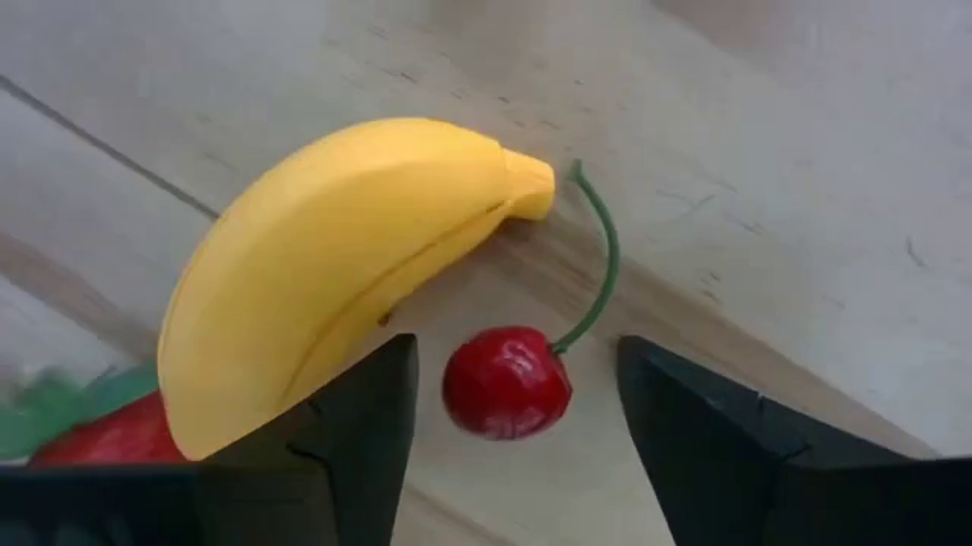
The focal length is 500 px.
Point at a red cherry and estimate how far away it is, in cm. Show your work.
Location: (504, 381)
Endpoints: (446, 410), (560, 359)
Size in the image = sqrt((560 - 446)^2 + (410 - 359)^2) = 125 px
Real size: about 2.4 cm
Depth = focal length * real size / size in the image = 500 * 2.4 / 125 = 9.6 cm
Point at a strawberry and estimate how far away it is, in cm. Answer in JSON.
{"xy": [91, 433], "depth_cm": 10.3}
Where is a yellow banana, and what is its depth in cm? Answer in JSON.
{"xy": [327, 258], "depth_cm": 8.0}
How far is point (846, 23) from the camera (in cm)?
9.2
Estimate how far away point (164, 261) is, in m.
0.118
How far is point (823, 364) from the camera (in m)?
0.105
